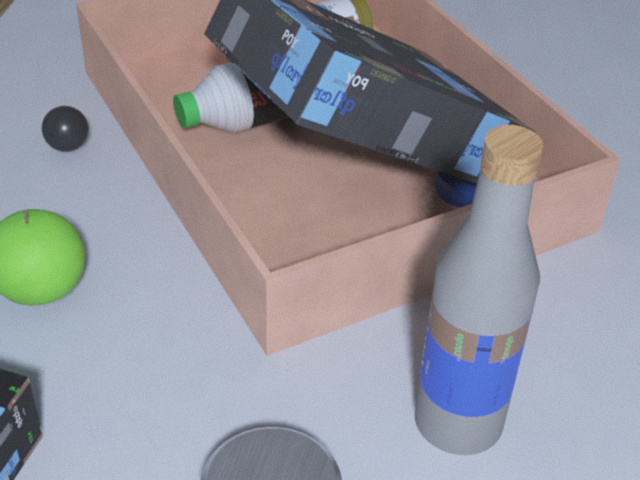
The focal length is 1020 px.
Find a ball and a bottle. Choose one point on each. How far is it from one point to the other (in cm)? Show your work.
Ball: pixel (65, 128), depth ≈ 85.5 cm
Bottle: pixel (482, 303), depth ≈ 56.7 cm
Gap in the image plane ≈ 33.1 cm
Depth gap = 85.5 - 56.7 = 28.8 cm
Straight-line distance = sqrt(gap in the image plane^2 + depth gap^2) = sqrt(33.1^2 + 28.8^2) = 43.9 cm
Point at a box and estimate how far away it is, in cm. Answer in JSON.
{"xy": [358, 83], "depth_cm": 68.9}
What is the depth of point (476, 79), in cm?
91.1
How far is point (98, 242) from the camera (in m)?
0.80
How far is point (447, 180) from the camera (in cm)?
83.5
